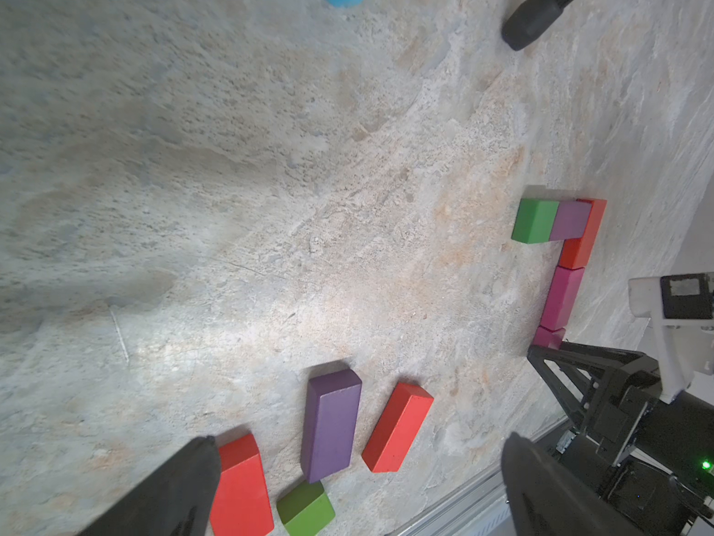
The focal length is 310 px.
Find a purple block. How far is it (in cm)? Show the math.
Location: (335, 389)
Edge pixels: (325, 476), (336, 372)
Size in the image = √((336 − 325)² + (476 − 372)²) = 105 px
Real size ≈ 6.0 cm
Distance from the camera = focal length × real size ÷ size in the image = 310 × 6.0 ÷ 105 = 17.7 cm
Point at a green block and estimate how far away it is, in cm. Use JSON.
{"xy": [305, 508], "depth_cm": 18.6}
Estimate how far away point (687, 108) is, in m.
0.347
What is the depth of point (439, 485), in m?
0.307
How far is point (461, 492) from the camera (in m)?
0.337
